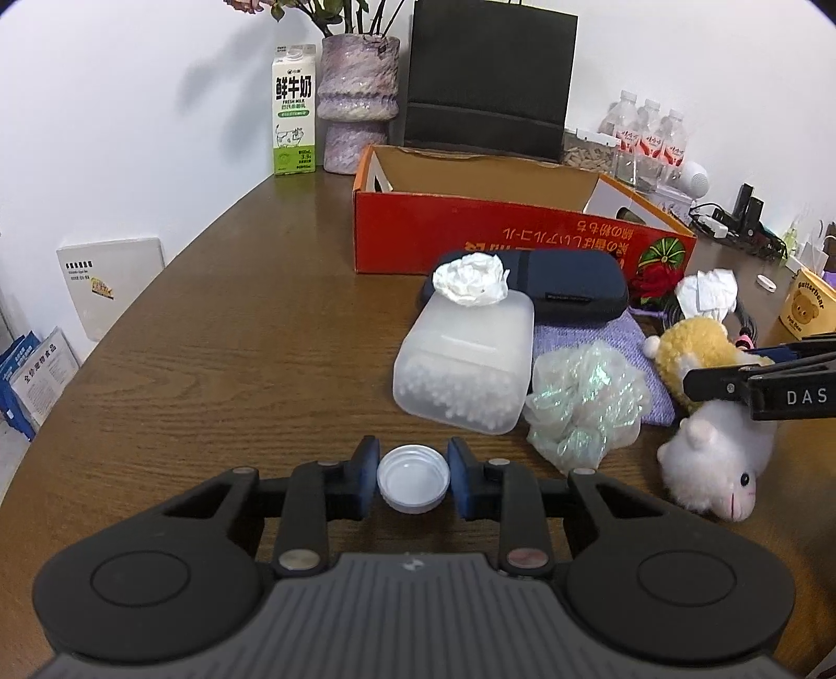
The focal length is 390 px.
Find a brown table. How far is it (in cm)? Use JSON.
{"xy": [235, 366], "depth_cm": 22.6}
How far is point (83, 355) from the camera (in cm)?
99.4
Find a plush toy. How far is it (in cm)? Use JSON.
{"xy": [716, 459], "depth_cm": 14.0}
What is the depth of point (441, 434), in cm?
19.7
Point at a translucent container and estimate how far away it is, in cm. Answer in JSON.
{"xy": [465, 366], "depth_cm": 18.0}
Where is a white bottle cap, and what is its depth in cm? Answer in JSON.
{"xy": [412, 477], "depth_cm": 12.6}
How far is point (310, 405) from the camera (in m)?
0.208
